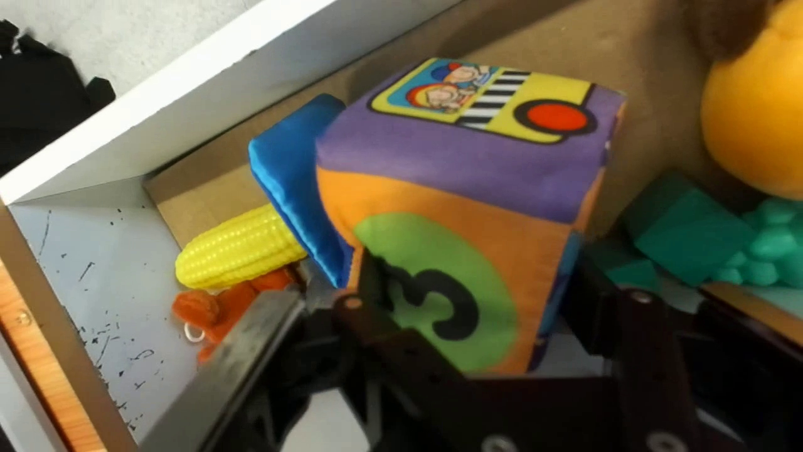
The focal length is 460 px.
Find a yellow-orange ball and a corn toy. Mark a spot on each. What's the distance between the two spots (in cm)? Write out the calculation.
Yellow-orange ball: pixel (759, 107), depth ≈ 13.3 cm
Corn toy: pixel (242, 248), depth ≈ 22.4 cm
Difference in the image plane ≈ 18.6 cm
Depth difference = 22.4 - 13.3 = 9.1 cm
Distance = √(difference in the image plane² + depth difference²) = √(18.6² + 9.1²) = 20.7 cm
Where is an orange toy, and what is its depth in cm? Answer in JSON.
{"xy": [232, 307], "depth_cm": 23.6}
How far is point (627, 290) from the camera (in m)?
0.125
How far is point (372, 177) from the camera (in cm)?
13.0
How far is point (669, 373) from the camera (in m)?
0.086
